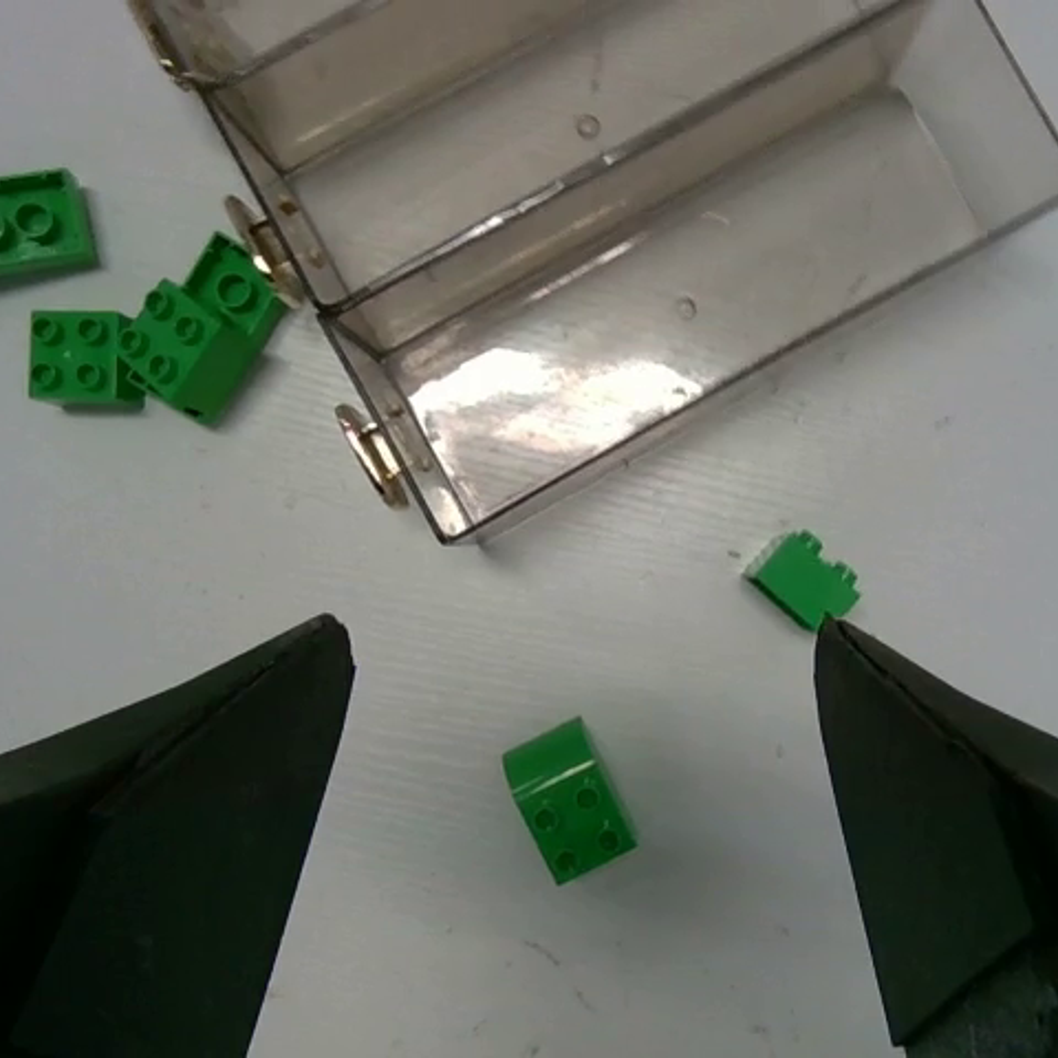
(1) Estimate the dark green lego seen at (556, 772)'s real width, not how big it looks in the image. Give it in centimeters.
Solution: about 3.2 centimeters
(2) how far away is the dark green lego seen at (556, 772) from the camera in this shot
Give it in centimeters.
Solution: about 29.9 centimeters
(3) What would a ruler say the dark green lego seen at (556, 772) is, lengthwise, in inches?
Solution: about 1.9 inches
